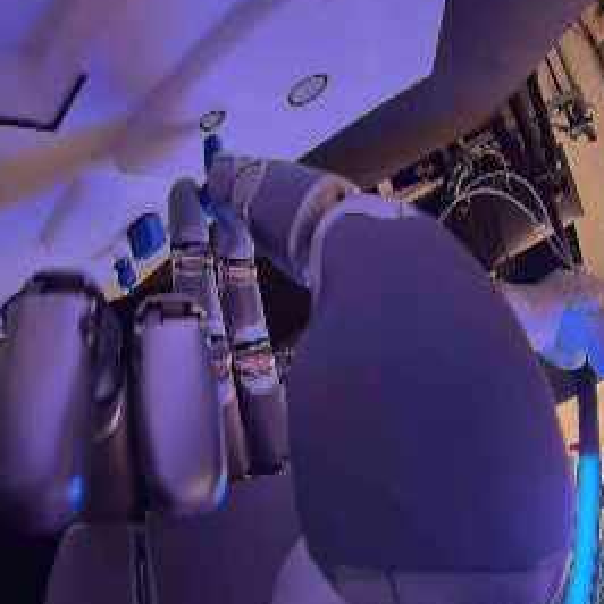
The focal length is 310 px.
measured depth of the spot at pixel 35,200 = 10.0 centimetres
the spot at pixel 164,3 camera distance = 6.4 centimetres
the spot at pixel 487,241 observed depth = 136.6 centimetres
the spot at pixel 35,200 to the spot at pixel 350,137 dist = 24.8 centimetres
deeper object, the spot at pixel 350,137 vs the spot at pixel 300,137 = the spot at pixel 350,137
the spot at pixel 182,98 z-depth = 10.2 centimetres
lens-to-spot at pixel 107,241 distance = 17.8 centimetres
